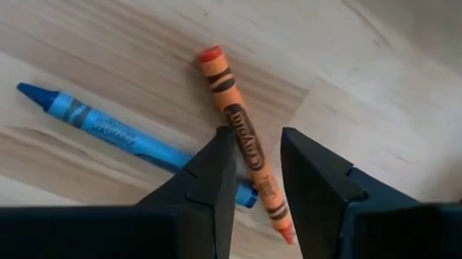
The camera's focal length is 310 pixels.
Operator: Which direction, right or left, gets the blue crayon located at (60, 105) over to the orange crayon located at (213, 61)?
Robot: Right
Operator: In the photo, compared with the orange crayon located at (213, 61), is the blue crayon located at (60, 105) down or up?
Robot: Down
